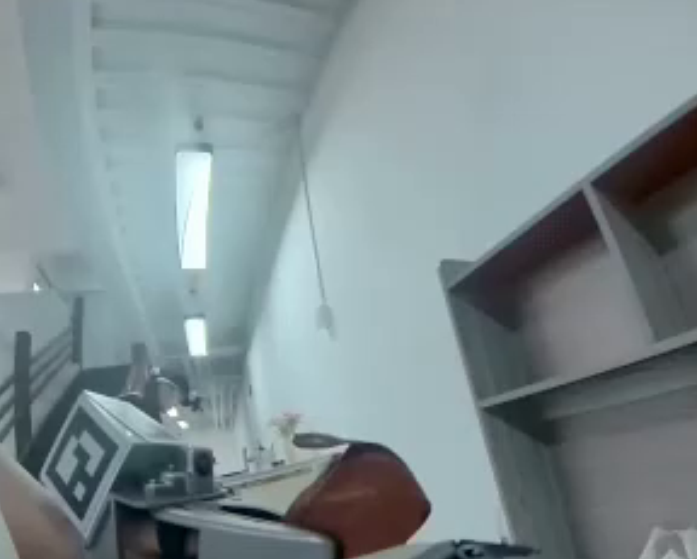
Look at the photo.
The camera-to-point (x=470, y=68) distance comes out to 80.0 cm.
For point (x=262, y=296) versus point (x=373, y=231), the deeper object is point (x=262, y=296).
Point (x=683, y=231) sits 35.6 cm from the camera.
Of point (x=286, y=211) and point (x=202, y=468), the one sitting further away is point (x=286, y=211).
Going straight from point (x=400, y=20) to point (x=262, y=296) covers 239.9 cm.
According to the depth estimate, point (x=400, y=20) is 114.4 cm from the camera.
